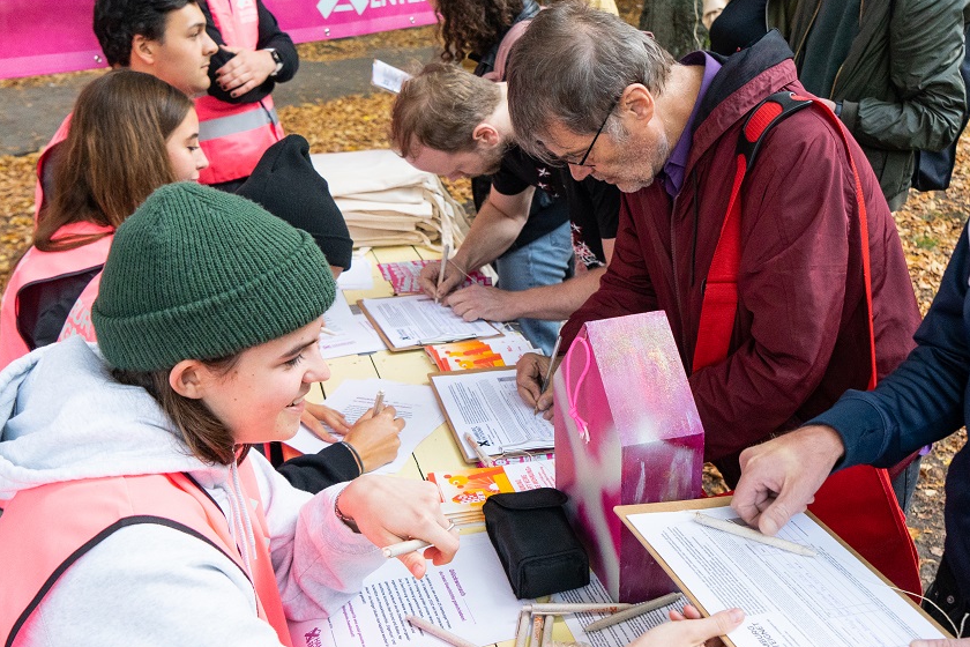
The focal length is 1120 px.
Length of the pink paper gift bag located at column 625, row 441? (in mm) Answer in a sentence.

Based on the photo, the length of the pink paper gift bag located at column 625, row 441 is estimated at 305 mm.

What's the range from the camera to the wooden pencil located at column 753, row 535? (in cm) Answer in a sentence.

The distance from the camera to the wooden pencil located at column 753, row 535 is 116.8 cm.

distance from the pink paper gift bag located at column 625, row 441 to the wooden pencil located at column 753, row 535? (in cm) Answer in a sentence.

The estimated distance from the wooden pencil located at column 753, row 535 to the pink paper gift bag located at column 625, row 441 is 16.5 cm.

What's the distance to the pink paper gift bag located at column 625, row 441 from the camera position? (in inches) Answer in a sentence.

The pink paper gift bag located at column 625, row 441 sits 45.8 in from the camera.

